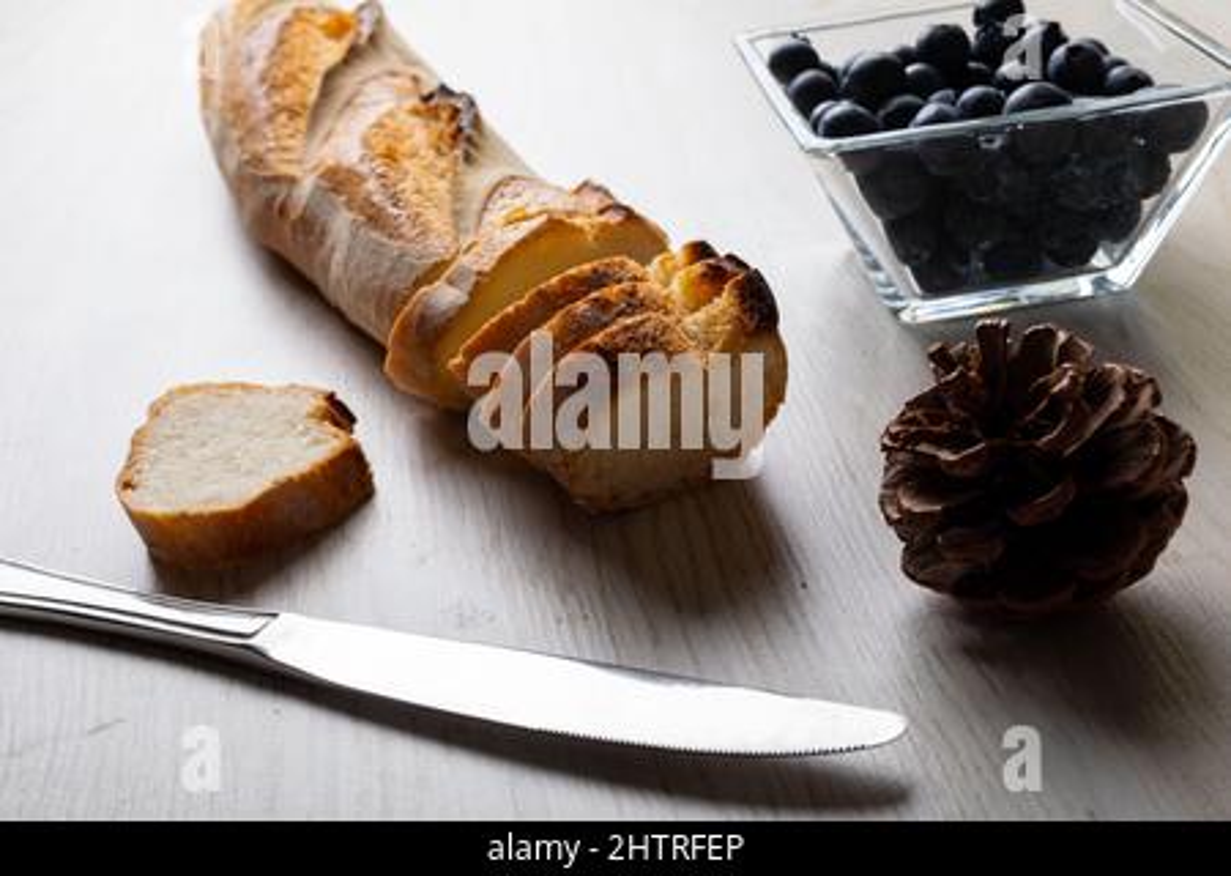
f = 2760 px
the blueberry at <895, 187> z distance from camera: 65 centimetres
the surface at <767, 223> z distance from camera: 73 centimetres
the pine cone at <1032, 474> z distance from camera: 54 centimetres
